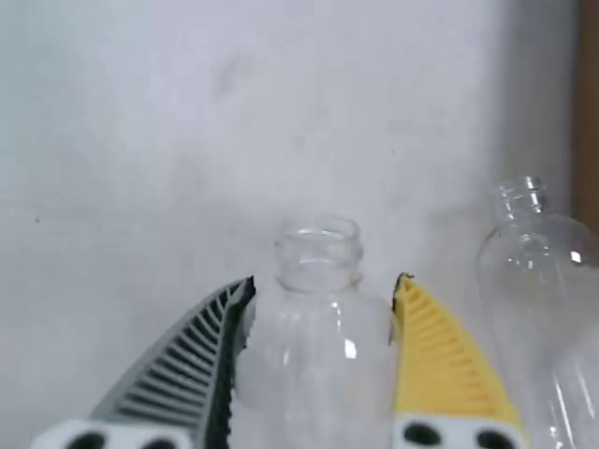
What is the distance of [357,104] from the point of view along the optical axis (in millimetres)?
181

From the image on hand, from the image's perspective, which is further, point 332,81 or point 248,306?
point 332,81

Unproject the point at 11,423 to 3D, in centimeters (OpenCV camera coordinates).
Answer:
(-11.1, 7.6, 16.1)

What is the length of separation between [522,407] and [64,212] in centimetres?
19.6

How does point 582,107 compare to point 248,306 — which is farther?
point 582,107

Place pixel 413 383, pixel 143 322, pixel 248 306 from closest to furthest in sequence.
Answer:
pixel 413 383 < pixel 248 306 < pixel 143 322

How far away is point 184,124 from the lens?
0.591 ft

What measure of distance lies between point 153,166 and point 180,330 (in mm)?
96

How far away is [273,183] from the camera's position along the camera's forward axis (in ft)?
0.576

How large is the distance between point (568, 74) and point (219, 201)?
159 mm

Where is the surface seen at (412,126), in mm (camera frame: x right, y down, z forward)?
(47, -42, 179)

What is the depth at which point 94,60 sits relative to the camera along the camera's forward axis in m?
0.185

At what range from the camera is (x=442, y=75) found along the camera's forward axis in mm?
184

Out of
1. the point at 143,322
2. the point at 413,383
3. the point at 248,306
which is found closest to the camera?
the point at 413,383

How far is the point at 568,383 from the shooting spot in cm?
16.2

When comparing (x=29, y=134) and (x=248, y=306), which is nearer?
(x=248, y=306)

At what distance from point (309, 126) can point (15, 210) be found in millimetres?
126

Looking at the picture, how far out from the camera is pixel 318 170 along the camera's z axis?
17.6 cm

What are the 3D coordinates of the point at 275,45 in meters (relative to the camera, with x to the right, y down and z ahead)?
(-0.011, -0.079, 0.186)

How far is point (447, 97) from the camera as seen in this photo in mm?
182

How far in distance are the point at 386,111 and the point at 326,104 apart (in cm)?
2.6

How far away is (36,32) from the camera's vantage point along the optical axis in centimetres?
18.7

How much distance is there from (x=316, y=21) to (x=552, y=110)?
0.109 meters
